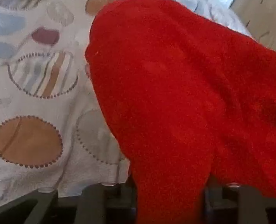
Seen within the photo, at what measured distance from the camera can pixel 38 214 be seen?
0.272 feet

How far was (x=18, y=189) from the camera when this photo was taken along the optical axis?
0.710 ft

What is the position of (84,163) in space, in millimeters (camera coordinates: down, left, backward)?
(47, 50, -260)

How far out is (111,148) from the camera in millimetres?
286

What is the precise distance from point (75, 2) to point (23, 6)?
0.089 m

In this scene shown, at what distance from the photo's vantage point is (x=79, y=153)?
266mm

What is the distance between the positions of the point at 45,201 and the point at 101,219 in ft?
0.078

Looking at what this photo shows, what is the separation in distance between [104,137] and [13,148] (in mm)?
94

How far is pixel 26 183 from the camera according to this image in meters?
0.223

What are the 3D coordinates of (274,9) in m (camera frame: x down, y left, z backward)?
(-0.464, -0.607, -1.144)

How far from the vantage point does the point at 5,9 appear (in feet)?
1.214

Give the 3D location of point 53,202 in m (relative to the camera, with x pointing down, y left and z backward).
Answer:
(0.031, 0.030, -0.095)

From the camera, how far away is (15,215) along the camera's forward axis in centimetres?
8.6

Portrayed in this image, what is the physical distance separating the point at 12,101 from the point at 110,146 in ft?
0.362

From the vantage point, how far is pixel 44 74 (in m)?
0.315

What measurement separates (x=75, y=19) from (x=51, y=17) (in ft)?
0.126

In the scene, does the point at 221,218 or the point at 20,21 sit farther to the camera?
the point at 20,21

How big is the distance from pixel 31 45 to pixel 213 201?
1.007 feet

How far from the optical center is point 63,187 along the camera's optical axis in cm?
23.4
